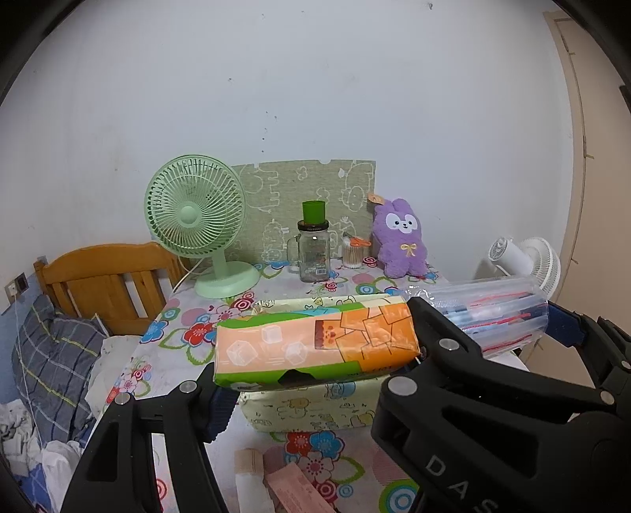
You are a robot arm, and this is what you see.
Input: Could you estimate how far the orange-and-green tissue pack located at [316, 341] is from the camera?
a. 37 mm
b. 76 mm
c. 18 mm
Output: b
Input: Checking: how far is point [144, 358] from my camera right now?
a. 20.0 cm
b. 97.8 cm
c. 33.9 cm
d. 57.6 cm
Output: c
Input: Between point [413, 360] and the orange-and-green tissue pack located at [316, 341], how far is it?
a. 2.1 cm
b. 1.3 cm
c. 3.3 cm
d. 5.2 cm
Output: c
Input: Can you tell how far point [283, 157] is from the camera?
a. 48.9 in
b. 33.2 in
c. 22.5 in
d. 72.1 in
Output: c
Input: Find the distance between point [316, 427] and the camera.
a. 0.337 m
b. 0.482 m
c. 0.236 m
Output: c
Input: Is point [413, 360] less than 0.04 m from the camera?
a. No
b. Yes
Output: a
